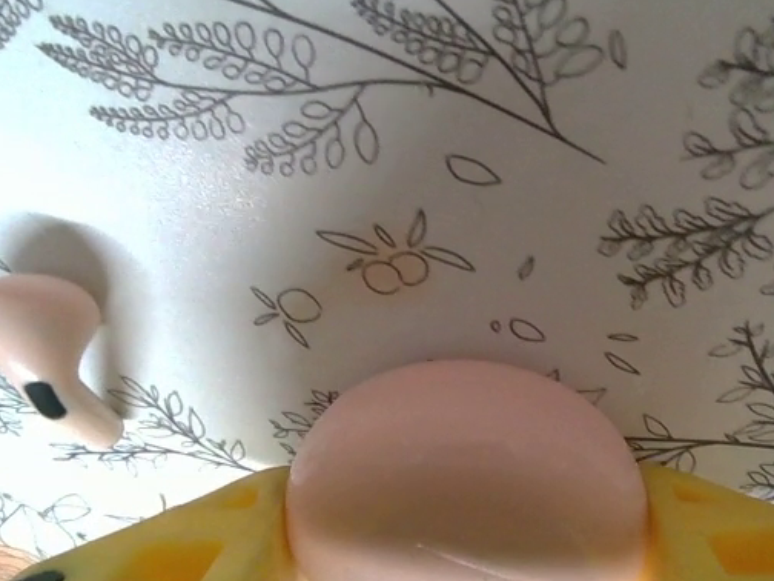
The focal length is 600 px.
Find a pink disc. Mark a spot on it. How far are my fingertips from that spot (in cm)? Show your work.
Where the fingertips would meet: pixel (463, 498), depth ≈ 9.3 cm
Pink disc: pixel (467, 500), depth ≈ 7.4 cm
Ahead = object depth - fingertip depth = 7.4 - 9.3 = -1.9 cm
Right of the fingertips ≈ 0.0 cm
Down from the fingertips ≈ -0.7 cm
Total distance = sqrt(ahead^2 + right^2 + down^2) = sqrt((-1.9)^2 + 0.0^2 + (-0.7)^2) = 2.0 cm
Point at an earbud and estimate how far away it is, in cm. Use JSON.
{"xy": [33, 323], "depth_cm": 7.5}
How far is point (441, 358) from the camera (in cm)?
8.4
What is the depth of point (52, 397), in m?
0.076
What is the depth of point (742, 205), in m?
0.069
